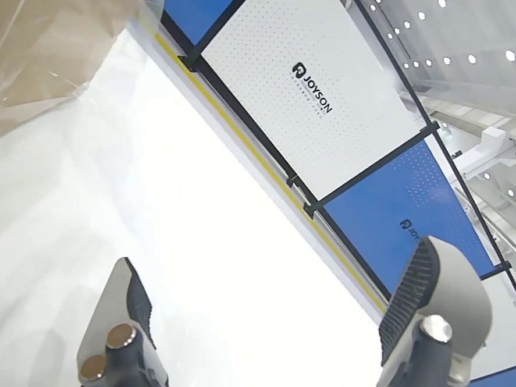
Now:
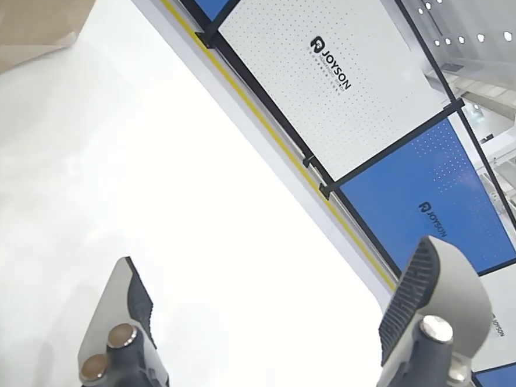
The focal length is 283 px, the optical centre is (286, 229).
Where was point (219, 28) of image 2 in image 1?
[202, 53]
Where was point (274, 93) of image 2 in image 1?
[256, 115]
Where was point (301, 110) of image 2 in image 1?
[283, 131]
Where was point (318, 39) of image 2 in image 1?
[299, 65]
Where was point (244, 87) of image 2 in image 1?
[226, 109]
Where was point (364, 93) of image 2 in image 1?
[345, 117]
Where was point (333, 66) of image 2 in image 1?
[314, 90]
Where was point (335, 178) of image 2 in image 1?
[319, 198]
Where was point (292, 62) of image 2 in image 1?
[273, 85]
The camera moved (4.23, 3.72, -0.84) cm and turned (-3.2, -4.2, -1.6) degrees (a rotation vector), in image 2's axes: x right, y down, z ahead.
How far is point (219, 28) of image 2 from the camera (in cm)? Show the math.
In image 1: (202, 53)
Lens distortion: too large to triangulate
Estimated depth ≈ 201.7 cm
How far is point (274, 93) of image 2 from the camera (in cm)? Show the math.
In image 1: (256, 115)
Lens distortion: small
Without the rotation = (256, 115) rotated by (3.2, 4.2, 1.6) degrees = (280, 96)
Parallax in x = 280 - 274 = 6 px, too small to triangulate
Estimated depth ≈ 218.3 cm
